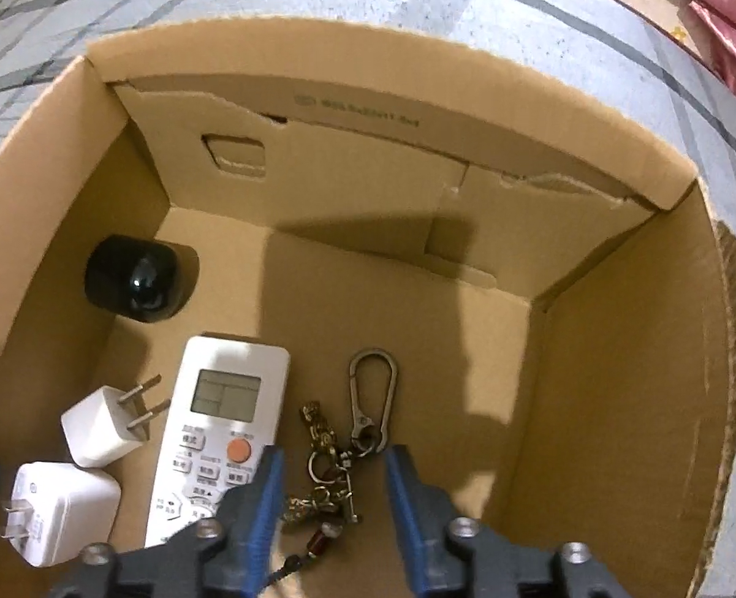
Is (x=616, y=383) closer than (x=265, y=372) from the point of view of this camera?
Yes

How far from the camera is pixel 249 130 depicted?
129 millimetres

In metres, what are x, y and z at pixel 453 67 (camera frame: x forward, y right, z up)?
(0.086, 0.023, 0.063)

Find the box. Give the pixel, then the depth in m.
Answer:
(619, 364), 0.103 m

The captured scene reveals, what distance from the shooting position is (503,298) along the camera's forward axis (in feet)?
0.585

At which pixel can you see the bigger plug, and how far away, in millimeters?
(62, 514), 89 millimeters

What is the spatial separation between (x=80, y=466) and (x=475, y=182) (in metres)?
0.196

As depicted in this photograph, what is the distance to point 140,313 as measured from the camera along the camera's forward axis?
0.147 meters

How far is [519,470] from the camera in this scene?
0.145m

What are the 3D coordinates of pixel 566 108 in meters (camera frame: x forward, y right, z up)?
(0.083, 0.054, 0.054)

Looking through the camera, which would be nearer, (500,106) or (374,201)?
(500,106)

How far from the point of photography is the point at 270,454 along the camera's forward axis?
106 mm

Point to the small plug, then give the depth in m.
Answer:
(98,431), 0.120 m

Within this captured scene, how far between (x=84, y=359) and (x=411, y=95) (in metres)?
0.175

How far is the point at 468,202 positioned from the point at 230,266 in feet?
0.374

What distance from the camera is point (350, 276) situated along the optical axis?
17.8cm

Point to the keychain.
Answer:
(328, 468)

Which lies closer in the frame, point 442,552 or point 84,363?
point 442,552

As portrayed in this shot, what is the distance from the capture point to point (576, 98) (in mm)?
80

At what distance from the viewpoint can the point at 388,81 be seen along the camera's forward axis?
0.095 m

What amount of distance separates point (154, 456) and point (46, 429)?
0.182 feet

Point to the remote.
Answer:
(215, 443)
